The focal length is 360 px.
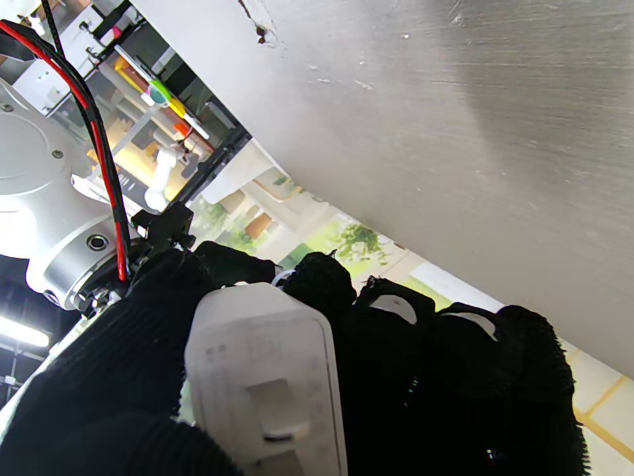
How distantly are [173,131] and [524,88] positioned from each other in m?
2.614

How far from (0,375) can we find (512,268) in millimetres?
3573

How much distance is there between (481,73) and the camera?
0.699 feet

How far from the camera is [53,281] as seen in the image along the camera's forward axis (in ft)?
0.756

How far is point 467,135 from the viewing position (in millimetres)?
269

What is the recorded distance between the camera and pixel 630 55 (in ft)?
0.479

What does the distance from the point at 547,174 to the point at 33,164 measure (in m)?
0.330

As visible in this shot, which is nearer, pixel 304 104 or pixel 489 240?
pixel 489 240

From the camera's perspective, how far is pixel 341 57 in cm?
31.6

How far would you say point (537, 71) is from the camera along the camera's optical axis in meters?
0.184

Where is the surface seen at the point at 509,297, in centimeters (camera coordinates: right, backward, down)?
(25.1, -47.2, 7.7)

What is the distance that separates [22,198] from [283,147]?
585 mm

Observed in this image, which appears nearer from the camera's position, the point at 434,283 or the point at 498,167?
the point at 498,167

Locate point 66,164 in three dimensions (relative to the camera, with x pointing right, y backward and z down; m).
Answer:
(-0.170, -0.242, -0.049)

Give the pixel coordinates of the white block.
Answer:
(265, 376)

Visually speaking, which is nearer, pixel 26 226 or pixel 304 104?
pixel 26 226

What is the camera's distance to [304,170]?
79.3cm

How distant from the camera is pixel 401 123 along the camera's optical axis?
329 millimetres
